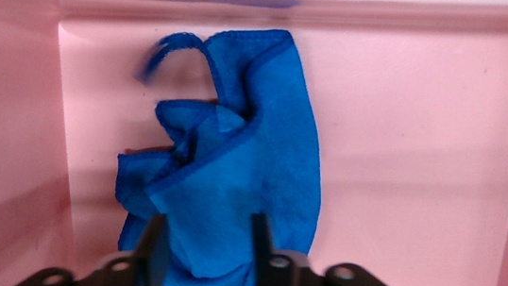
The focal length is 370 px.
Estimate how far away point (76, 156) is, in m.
0.242
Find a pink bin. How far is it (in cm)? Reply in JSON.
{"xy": [420, 75], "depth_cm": 22.8}
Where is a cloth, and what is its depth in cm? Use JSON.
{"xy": [242, 159], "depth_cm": 20.1}
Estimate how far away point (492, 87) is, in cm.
22.8
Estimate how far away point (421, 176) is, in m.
0.242
